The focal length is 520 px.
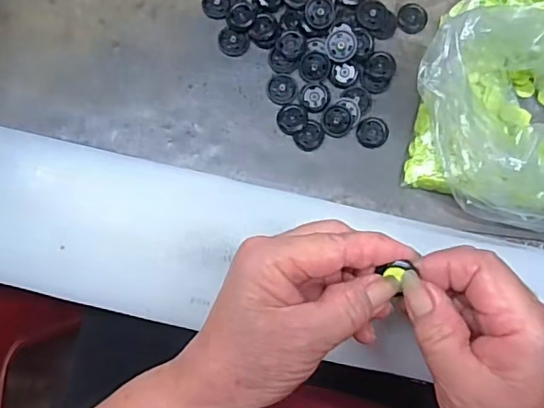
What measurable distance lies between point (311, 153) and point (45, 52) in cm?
18.4

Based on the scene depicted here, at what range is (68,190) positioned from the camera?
32.2cm

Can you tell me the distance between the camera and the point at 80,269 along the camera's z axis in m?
0.313

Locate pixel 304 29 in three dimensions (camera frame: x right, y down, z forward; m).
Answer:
(0.021, -0.114, 0.339)

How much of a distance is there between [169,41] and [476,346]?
259 millimetres

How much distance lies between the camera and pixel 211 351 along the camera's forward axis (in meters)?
0.225

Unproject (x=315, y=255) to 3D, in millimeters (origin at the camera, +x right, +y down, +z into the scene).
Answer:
(19, 23, 229)

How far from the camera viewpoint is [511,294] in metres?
0.222

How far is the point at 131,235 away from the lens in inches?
12.53

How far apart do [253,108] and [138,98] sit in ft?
0.245

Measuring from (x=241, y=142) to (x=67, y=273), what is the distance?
13.3 cm

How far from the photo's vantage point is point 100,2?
34.7 cm

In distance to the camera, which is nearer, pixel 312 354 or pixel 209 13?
pixel 312 354

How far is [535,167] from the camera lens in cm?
30.4

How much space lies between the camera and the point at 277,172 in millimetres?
333

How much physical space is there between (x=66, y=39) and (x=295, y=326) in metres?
0.247

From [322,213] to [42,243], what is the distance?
171mm

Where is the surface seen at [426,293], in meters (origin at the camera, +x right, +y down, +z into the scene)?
(0.071, 0.041, 0.237)

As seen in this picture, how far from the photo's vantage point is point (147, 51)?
0.342 meters

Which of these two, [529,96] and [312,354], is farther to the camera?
[529,96]

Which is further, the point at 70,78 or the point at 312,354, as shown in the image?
the point at 70,78
